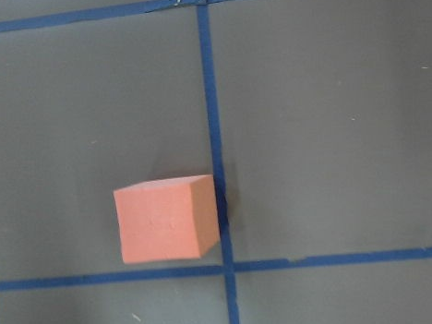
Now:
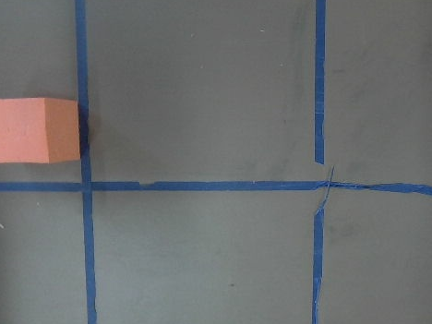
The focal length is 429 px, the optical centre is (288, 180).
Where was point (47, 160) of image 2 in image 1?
[197, 254]
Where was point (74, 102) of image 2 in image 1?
[210, 176]
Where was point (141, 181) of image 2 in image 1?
[290, 257]
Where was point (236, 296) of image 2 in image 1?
out of view
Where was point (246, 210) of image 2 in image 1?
[417, 281]
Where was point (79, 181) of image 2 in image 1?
[220, 263]
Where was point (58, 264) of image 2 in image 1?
out of view
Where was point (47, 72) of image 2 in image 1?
[175, 142]
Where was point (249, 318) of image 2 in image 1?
out of view
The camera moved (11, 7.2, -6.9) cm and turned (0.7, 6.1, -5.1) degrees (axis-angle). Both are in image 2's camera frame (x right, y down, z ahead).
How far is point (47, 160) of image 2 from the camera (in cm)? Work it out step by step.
Same point in image 1: (197, 254)
Lens distortion: small
Corrected for the turn = (197, 254) rotated by (-0.7, -6.1, 5.1) degrees = (141, 251)
Parallax in x = 141 - 47 = 94 px
Pixels from centre = 141 - 288 = -147 px
Depth = (focal length · move right - pixels from centre · move ahead) / parallax = (429 · 11 - (-147) · (-6.9)) / 94 = (4719 - 1014.3) / 94 = 3704.7 / 94 = 39.4 cm
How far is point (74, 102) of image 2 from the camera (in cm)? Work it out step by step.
Same point in image 1: (210, 176)
Lens distortion: small
Corrected for the turn = (210, 176) rotated by (-0.7, -6.1, 5.1) degrees = (162, 172)
Parallax in x = 162 - 74 = 88 px
Pixels from centre = 162 - 288 = -126 px
Depth = (focal length · move right - pixels from centre · move ahead) / parallax = (429 · 11 - (-126) · (-6.9)) / 88 = (4719 - 869.4) / 88 = 3849.6 / 88 = 43.7 cm
